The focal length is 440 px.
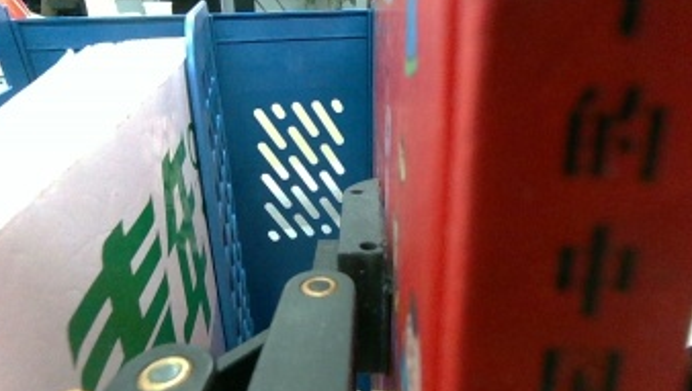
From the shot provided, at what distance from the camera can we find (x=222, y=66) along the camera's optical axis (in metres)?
0.224

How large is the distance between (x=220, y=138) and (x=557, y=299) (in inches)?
7.51

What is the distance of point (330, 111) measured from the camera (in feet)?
0.811

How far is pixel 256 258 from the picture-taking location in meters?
0.279

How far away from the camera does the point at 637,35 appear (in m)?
0.032

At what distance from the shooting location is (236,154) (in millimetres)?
247

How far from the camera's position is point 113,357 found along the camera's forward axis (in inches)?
2.76

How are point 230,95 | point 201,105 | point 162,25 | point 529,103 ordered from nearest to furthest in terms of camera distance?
point 529,103
point 201,105
point 162,25
point 230,95

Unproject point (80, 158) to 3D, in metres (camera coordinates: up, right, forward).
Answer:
(0.005, -0.038, 0.065)

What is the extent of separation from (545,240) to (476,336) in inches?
0.43

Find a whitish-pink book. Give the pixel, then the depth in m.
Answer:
(52,246), 0.056 m

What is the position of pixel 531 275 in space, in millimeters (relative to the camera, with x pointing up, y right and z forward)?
(-7, 16, 39)

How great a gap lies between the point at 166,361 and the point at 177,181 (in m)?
0.068

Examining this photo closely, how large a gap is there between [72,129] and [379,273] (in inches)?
2.41

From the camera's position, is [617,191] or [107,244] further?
[107,244]

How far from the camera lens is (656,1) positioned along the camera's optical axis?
0.104 feet

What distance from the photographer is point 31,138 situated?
0.237 ft

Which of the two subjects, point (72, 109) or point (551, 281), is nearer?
point (551, 281)
